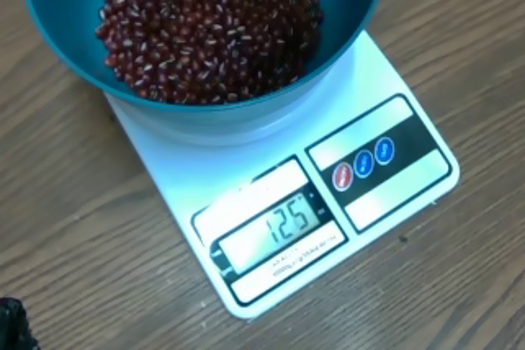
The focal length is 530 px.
Please work out how wide the display near (288,221) is.
0.8 inches
How far back from the lens is the display near (288,221)?
A) 3.2 inches B) 4.9 inches C) 11.4 inches D) 7.5 inches
C
How distant is the display near (288,221) from the scale near (288,188)?
0.7 inches
What distance separates the scale near (288,188) from the camera?
A) 11.6 inches B) 82.3 inches C) 22.2 inches D) 42.8 inches
A
